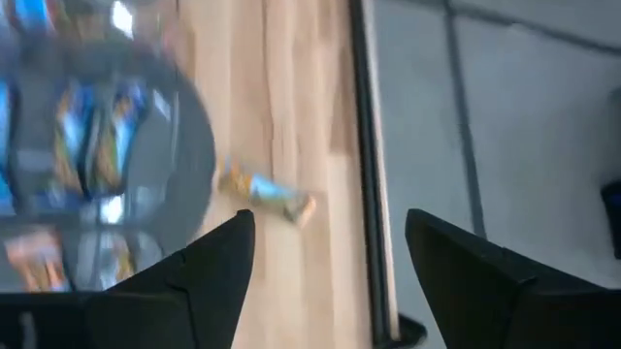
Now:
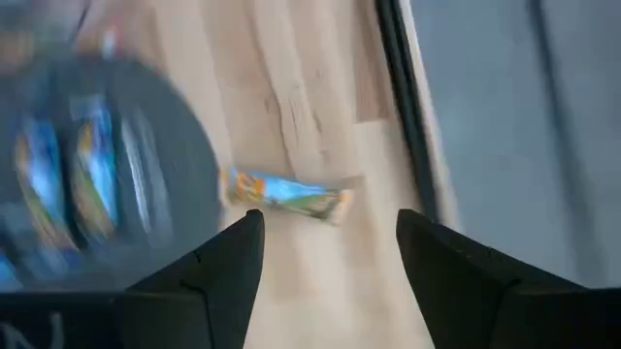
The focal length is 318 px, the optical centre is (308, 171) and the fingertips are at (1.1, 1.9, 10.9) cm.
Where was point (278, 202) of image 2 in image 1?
[260, 198]
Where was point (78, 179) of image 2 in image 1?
[104, 137]
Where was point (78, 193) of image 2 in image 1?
[101, 148]
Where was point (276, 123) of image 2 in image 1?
[267, 136]
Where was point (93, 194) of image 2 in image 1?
[113, 152]
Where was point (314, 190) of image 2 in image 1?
[288, 194]
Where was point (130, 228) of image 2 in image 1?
[129, 190]
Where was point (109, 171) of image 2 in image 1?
[128, 137]
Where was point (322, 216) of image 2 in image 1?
[291, 218]
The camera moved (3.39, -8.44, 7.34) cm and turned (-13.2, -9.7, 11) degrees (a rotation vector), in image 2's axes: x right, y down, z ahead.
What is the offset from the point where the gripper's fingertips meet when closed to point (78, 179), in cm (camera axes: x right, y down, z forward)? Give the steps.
In image 1: (104, 137)
Lens distortion: small
Without the rotation = (104, 137) rotated by (13.2, 9.7, -11) degrees = (158, 100)
Shift in x = 158 - 78 = 80 px
Pixels from centre = 158 - 308 = -150 px
Depth = (focal length * move right - pixels from centre * move ahead) / shift = (318 * 3.39 - (-150) * 7.34) / 80 = (1078.02 - (-1101)) / 80 = 2179.02 / 80 = 27.2 cm
Right of the camera ≈ -20.0 cm
Down from the camera ≈ 0.8 cm
From the fingertips = (right, down, depth) - fingertips = (-20.0, 0.8, 27.2) - (1.1, 1.9, 10.9) = (-21.1, -1.1, 16.3) cm
Would closing now pinch that exact spot? no
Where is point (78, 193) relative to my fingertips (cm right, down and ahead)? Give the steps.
In image 1: (101, 148)
Lens distortion: small
Without the rotation = (101, 148) rotated by (13.2, 9.7, -11) degrees = (159, 111)
Shift in y = 111 - 193 = -82 px
Pixels from centre = 111 - 171 = -60 px
Depth = (focal length * move down - pixels from centre * move ahead) / shift = (318 * (-8.44) - (-60) * 7.34) / (-82) = (-2683.92 - (-440.4)) / (-82) = -2243.52 / (-82) = 27.4 cm
Right of the camera ≈ -20.2 cm
Down from the camera ≈ 1.9 cm
From the fingertips = (right, down, depth) - fingertips = (-20.2, 1.9, 27.4) - (1.1, 1.9, 10.9) = (-21.3, 0.0, 16.5) cm
Would closing now pinch that exact spot? no
